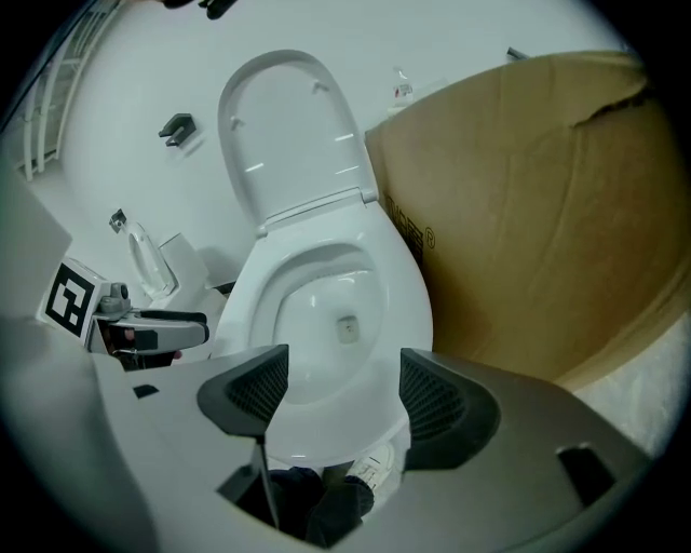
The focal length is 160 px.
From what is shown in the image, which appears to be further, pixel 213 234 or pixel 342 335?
pixel 213 234

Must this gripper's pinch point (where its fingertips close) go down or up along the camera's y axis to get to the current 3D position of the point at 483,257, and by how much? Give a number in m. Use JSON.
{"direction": "up", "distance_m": 0.065}

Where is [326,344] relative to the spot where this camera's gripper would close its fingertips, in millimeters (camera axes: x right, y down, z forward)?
(-40, 164, 351)

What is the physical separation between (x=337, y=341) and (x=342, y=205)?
395 mm

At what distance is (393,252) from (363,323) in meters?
0.285

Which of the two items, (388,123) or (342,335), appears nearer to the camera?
(388,123)

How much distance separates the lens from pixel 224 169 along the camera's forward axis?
60.7 cm

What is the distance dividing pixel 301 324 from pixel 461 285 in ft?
1.350

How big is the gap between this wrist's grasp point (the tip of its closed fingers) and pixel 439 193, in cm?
20.0

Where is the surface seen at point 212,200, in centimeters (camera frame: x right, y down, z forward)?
(-70.4, -38.1, 70.2)

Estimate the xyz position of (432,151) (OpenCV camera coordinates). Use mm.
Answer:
(105, -140, 152)

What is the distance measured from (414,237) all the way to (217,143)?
919 mm

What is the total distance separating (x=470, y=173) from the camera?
0.350 feet

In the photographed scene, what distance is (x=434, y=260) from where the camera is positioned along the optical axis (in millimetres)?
230

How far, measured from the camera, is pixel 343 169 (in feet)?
1.355

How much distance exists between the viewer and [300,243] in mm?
384

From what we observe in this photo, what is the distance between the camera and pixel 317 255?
1.339ft

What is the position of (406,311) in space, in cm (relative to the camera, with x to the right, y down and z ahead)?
(7.1, 4.5, 17.0)

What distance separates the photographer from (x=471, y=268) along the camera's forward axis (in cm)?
14.2

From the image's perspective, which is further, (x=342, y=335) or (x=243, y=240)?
(x=243, y=240)

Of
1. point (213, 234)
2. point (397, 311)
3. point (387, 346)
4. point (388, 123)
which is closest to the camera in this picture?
point (387, 346)

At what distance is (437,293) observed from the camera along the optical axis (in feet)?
0.775

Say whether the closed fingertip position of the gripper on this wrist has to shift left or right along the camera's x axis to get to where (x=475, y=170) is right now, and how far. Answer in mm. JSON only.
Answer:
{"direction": "right", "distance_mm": 116}

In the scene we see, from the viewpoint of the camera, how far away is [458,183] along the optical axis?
0.419ft

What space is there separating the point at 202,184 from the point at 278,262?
0.788m

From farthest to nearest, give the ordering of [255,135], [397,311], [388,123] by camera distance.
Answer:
[255,135] > [388,123] > [397,311]

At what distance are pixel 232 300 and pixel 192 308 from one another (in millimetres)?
782
